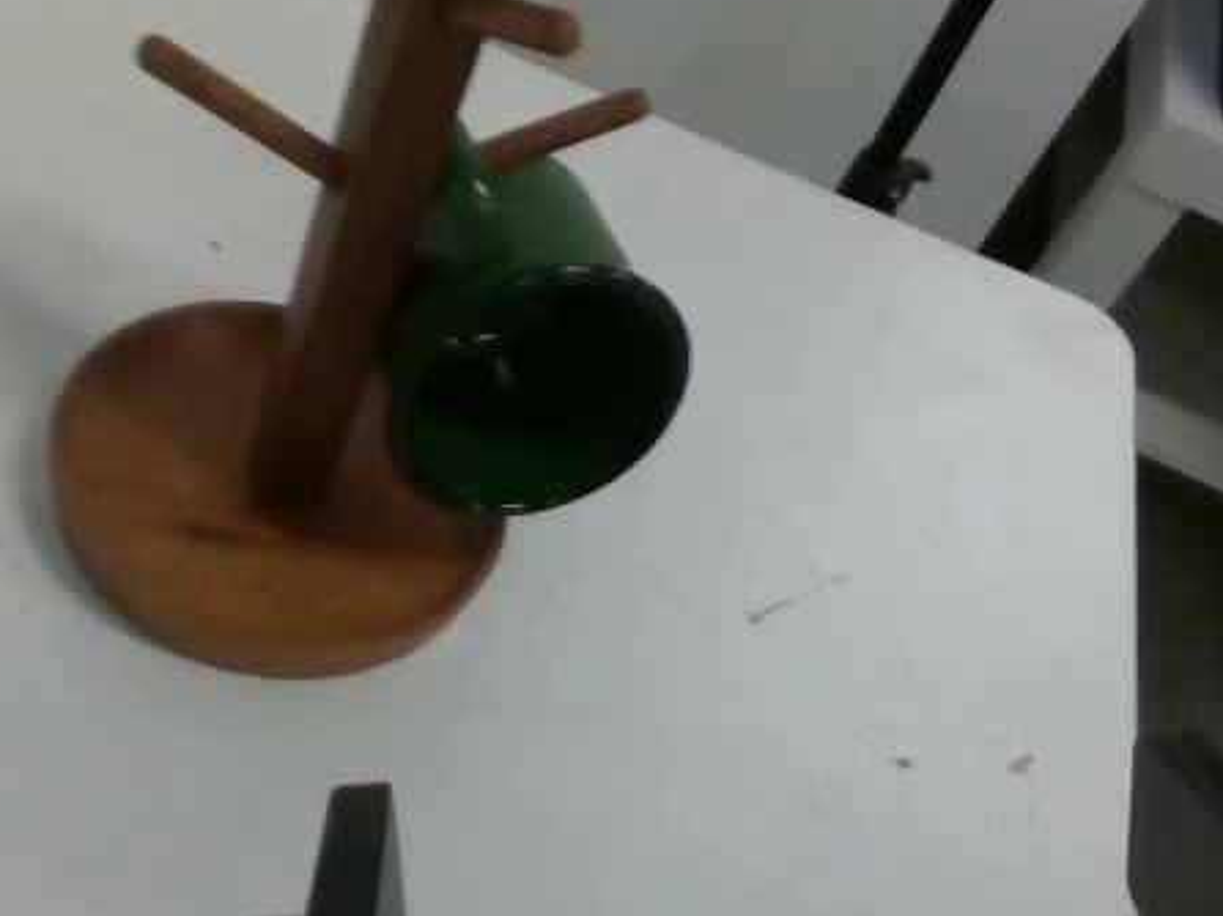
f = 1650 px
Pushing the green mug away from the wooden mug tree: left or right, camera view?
right
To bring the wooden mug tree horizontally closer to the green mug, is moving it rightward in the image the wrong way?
no
